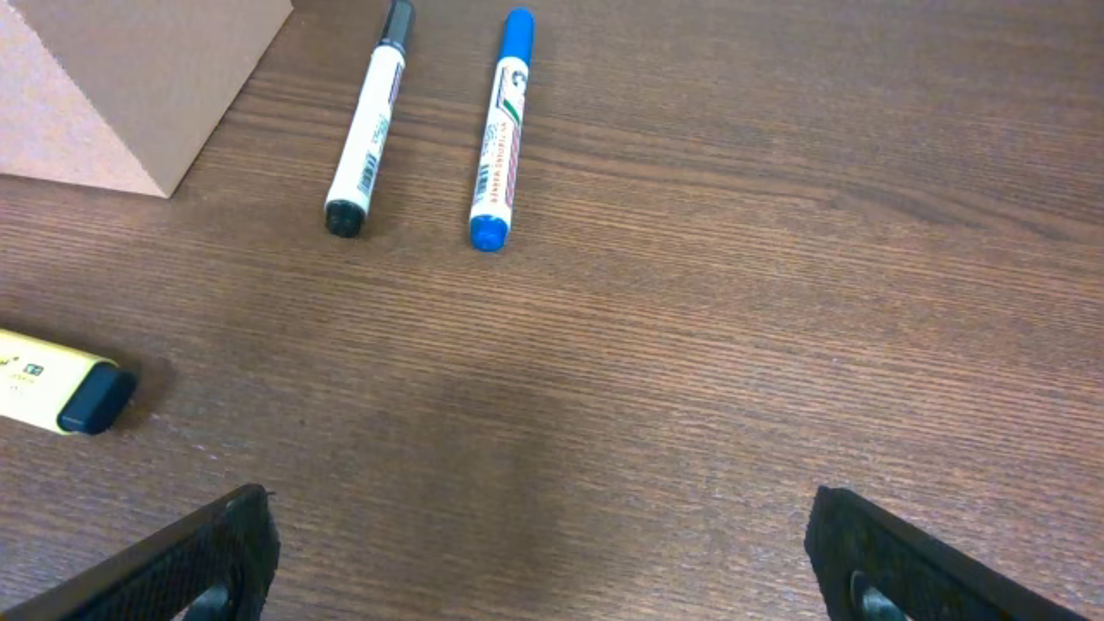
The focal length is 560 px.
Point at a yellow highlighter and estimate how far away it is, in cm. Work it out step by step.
Location: (66, 388)
Endpoints: (48, 428), (70, 348)
Span in the image = sqrt((70 - 48)**2 + (428 - 348)**2) = 83 px
Physical span ~ 2.6 cm
Distance from the camera = focal length * physical span / span in the image = 560 * 2.6 / 83 = 17.5 cm
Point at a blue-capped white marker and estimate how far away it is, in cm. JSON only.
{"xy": [492, 204], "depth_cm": 21.2}
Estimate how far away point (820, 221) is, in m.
0.24
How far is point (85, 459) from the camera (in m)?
0.18
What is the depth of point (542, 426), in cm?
18.9
